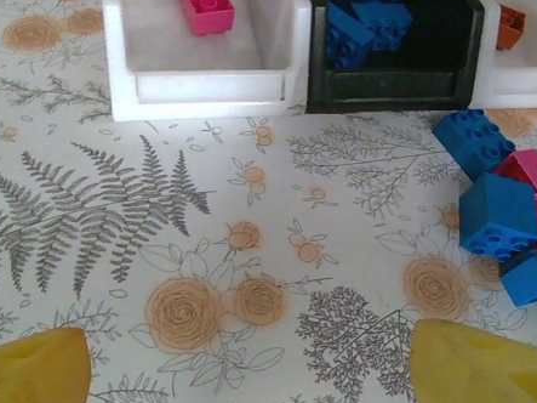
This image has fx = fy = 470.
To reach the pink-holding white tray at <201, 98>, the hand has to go left.
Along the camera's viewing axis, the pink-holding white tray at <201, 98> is 28.9 centimeters out.
